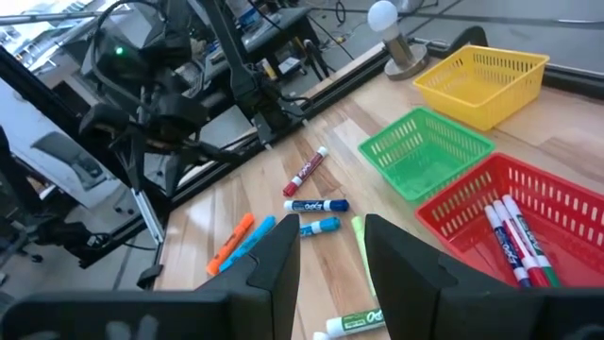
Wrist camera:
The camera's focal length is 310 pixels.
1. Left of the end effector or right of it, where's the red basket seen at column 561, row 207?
Right.
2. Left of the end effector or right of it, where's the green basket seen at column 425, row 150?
Right.
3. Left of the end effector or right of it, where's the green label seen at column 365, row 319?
Right.
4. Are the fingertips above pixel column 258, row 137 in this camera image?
No.
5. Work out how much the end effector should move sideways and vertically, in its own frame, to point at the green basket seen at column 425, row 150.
Right 173 mm; down 77 mm.
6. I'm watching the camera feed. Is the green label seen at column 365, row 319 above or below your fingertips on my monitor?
Below.
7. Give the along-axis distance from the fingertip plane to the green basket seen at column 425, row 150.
About 348 mm.
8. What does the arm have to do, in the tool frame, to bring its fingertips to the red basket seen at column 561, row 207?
Right 225 mm; down 72 mm; forward 152 mm.
